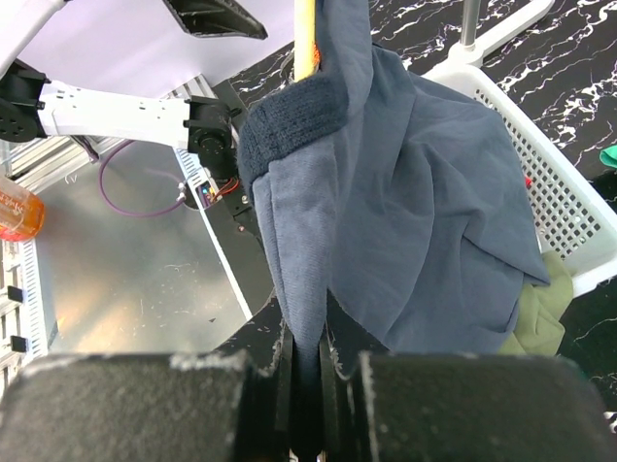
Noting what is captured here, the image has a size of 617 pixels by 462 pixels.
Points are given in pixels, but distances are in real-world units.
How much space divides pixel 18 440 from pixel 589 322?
0.554 m

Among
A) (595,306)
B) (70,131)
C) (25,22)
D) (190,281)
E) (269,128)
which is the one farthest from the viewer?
(190,281)

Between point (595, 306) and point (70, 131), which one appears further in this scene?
point (70, 131)

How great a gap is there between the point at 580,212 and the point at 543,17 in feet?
1.498

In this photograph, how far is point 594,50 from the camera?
2.017ft

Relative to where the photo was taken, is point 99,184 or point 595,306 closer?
point 595,306

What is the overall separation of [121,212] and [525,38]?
81.0 cm

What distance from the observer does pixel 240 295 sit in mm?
583

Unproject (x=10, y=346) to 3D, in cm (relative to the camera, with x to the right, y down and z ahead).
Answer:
(-50.1, 19.5, 63.4)

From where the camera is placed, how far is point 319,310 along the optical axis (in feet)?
0.300

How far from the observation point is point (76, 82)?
0.765 metres

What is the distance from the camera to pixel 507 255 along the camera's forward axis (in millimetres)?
358

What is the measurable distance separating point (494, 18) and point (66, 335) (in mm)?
955

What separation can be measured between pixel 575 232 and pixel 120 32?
2.740 ft

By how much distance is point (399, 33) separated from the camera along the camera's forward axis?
75.7cm

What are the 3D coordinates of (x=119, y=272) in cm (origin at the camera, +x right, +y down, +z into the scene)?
(-33.6, 7.3, 67.4)

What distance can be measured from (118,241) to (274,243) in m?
0.703

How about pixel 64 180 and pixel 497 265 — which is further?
pixel 64 180

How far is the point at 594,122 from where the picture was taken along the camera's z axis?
1.830ft

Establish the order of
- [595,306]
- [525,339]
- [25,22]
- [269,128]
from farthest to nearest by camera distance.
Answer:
[595,306] → [25,22] → [525,339] → [269,128]

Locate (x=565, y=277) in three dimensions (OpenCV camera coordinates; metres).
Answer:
(0.257, 0.046, 0.375)

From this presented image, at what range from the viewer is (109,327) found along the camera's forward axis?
625 millimetres

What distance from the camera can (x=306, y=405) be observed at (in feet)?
0.281
